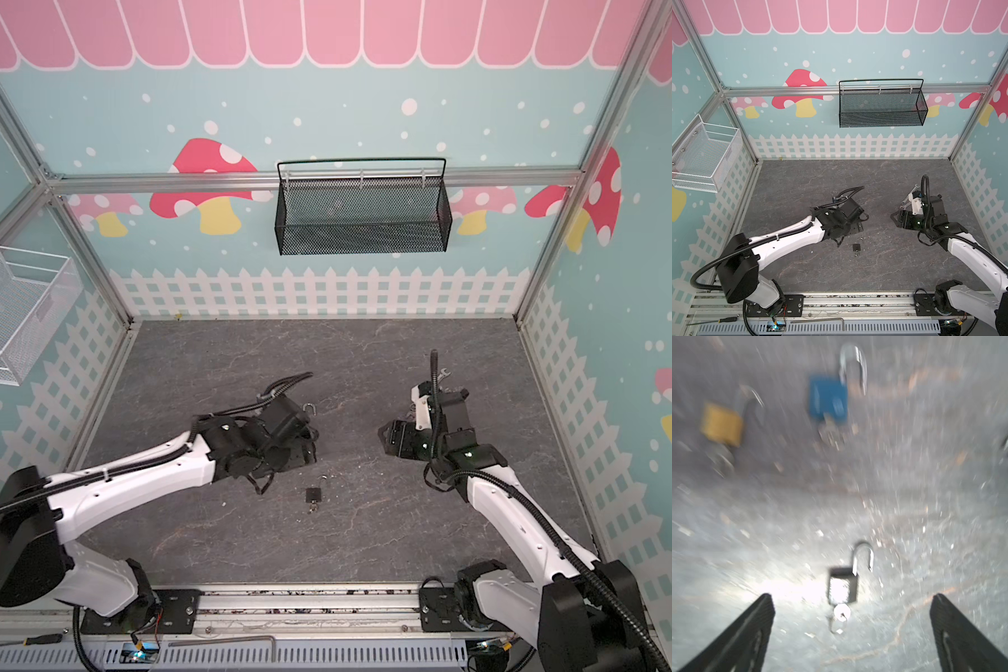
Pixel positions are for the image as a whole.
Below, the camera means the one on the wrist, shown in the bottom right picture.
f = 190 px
how far is the small black padlock near (841, 585) away from the gripper tips
Give it in centimetres. No need to be exact. Number only.
Answer:
12
How far ahead of the fingertips is the key near (841, 611), measured along the gripper's pointing direction? Give it in centimetres. No need to be exact. Number only.
Answer:
8
Move the end effector until it points at the key near (841, 611) — how far in each direction, sideways and vertical? Give it in centimetres. No need to be exact.
Answer:
1 left, 11 down
